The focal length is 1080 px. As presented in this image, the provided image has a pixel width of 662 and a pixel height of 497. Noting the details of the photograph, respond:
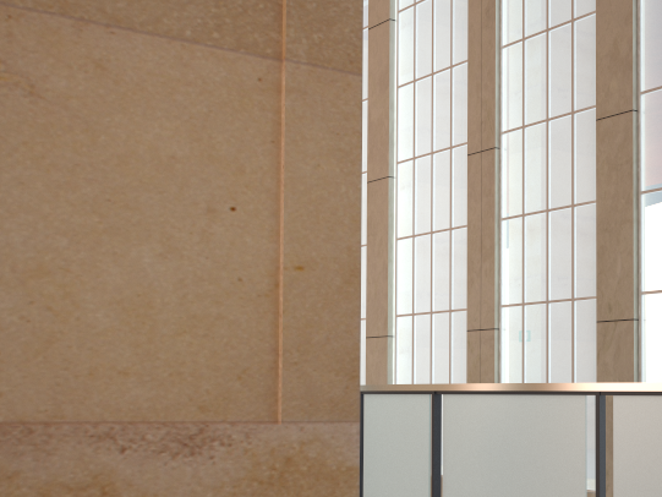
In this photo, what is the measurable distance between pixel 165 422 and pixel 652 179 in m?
14.2

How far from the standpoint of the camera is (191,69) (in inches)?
236

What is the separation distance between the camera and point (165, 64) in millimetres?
5900

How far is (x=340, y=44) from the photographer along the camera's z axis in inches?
258

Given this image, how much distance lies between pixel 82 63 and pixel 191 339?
5.06 ft

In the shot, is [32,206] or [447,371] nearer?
[32,206]

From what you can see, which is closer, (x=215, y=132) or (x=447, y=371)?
(x=215, y=132)

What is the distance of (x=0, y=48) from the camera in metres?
5.39

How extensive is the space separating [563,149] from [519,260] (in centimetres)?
219

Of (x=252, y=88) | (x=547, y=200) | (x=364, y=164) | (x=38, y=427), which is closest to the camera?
(x=38, y=427)

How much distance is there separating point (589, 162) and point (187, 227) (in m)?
14.7

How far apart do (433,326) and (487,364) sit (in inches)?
77.9

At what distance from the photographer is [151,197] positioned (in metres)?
5.76

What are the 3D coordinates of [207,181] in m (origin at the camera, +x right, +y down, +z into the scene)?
(-0.68, -0.36, 5.96)

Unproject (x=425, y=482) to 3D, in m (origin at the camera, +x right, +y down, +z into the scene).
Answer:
(1.12, 2.79, 12.75)

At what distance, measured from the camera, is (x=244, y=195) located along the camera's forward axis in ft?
20.0

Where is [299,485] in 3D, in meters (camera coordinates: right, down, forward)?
(-0.18, 1.34, 6.05)

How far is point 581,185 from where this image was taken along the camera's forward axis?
64.1ft

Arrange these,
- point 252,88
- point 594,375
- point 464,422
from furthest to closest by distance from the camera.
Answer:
point 594,375
point 464,422
point 252,88

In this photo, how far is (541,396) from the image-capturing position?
1126 centimetres

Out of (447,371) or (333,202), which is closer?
(333,202)

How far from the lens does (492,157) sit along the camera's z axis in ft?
70.0

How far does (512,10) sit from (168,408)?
1726 cm
